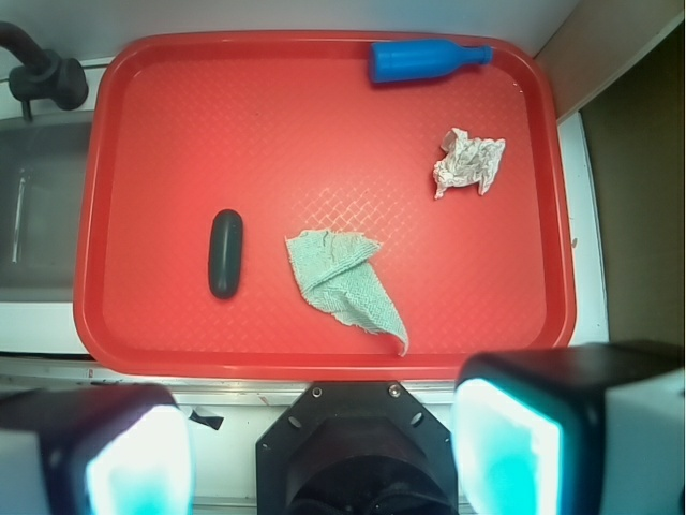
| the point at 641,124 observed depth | 26 cm |
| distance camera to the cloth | 28 cm |
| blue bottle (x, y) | 424,61 |
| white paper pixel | 470,160 |
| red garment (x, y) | no red garment in view |
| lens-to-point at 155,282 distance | 30 cm |
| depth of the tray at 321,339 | 29 cm |
